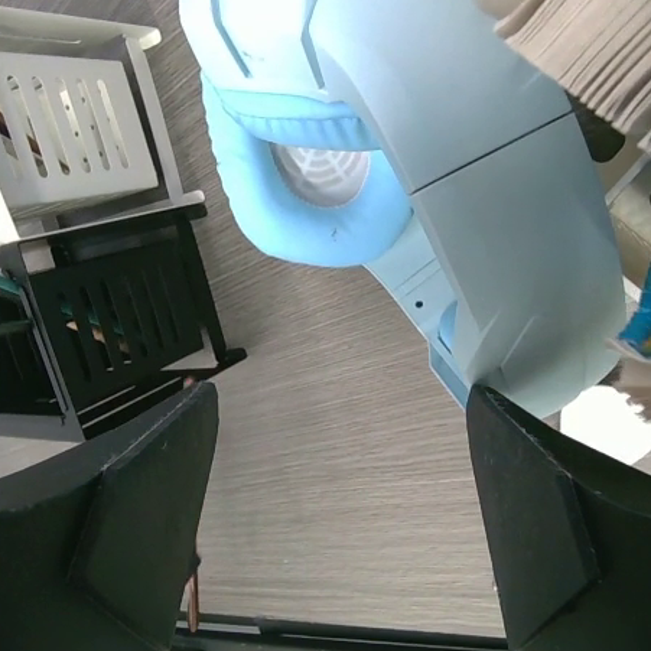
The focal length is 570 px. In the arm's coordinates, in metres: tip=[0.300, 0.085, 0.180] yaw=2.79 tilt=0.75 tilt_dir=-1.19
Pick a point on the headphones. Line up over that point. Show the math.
Headphones: at (391, 139)
Going straight down, the gripper lands at: (519, 269)
Gap right in the picture ≈ 0.013 m (measured in the arm's xy plane; from this camera angle, the point appears left of the landing spot)
Gap up in the picture ≈ 0.063 m
Picture right, in the arm's axes = (cos(yaw), sin(yaw)) = (cos(2.79), sin(2.79)) = (-0.939, 0.344)
Picture up, in the arm's axes = (-sin(yaw), cos(yaw)) = (-0.344, -0.939)
Move = gap right × picture right + gap up × picture up = 0.013 × (-0.939, 0.344) + 0.063 × (-0.344, -0.939) = (-0.034, -0.055) m
Target = tip + move = (0.300, 0.085) + (-0.034, -0.055) = (0.266, 0.030) m
Length of the move = √((-0.034)² + (-0.055)²) = 0.065 m
Lined up already (within 0.02 m)? 0.065 ≥ 0.02, so no
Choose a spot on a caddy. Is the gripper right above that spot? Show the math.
Caddy: at (103, 326)
Going straight down, the gripper lands at: (519, 269)
Gap right in the picture ≈ -0.186 m
Gap up in the picture ≈ -0.035 m
Picture right, in the arm's axes = (cos(yaw), sin(yaw)) = (cos(2.79), sin(2.79)) = (-0.939, 0.344)
Picture up, in the arm's axes = (-sin(yaw), cos(yaw)) = (-0.344, -0.939)
Move = gap right × picture right + gap up × picture up = -0.186 × (-0.939, 0.344) + (-0.035) × (-0.344, -0.939) = (0.187, -0.031) m
Target = tip + move = (0.300, 0.085) + (0.187, -0.031) = (0.487, 0.054) m
Length of the move = √(0.187² + (-0.031)²) = 0.190 m
Lined up (within 0.02 m)? 0.190 ≥ 0.02, so no
